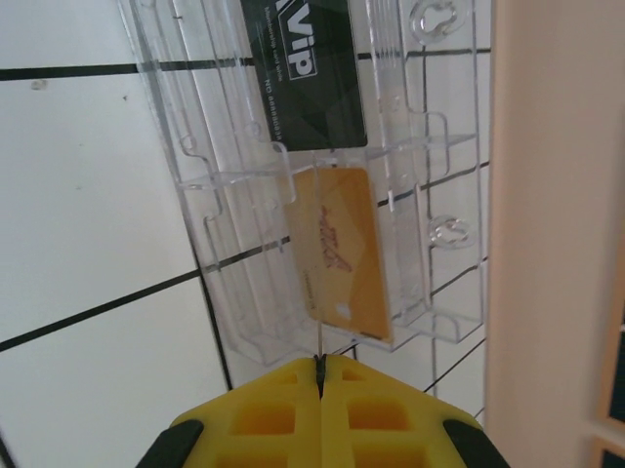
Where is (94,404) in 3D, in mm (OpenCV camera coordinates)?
(-102, 78, 179)

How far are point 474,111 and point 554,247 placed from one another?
162mm

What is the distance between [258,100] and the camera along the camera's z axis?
0.189 m

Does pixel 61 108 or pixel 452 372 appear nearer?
pixel 61 108

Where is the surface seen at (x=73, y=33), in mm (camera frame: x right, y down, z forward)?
(-94, -80, 150)

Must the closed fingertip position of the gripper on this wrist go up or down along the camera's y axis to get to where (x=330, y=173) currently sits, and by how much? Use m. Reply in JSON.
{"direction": "up", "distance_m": 0.063}

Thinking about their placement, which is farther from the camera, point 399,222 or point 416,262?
point 416,262

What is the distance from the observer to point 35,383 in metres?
0.163

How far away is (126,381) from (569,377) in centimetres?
43.7

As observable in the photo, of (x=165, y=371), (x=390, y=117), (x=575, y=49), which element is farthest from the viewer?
(x=575, y=49)

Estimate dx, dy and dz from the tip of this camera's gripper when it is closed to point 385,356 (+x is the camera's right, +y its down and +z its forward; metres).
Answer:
(0.058, 0.063, 0.224)

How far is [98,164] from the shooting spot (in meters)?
0.163

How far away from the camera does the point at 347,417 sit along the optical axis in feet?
0.216

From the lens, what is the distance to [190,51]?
0.177 meters

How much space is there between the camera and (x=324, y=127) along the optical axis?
163 millimetres

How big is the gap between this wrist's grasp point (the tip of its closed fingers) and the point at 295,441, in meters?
0.035

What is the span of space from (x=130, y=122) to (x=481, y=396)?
467mm

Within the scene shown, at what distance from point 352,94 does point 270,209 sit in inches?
3.41

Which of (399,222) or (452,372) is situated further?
(452,372)

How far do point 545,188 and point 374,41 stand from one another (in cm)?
23.6

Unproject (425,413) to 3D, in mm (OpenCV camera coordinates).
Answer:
(19, 30, 64)

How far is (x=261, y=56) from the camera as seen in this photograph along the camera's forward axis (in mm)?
169

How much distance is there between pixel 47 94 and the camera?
14.8cm

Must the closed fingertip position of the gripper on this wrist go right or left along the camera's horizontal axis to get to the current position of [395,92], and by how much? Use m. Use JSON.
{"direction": "right", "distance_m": 0.057}

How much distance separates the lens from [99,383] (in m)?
0.179

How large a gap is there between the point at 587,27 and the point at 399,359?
0.313 metres

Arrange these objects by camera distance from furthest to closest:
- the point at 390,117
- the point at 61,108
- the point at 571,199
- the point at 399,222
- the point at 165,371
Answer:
the point at 571,199 > the point at 399,222 > the point at 390,117 > the point at 165,371 > the point at 61,108
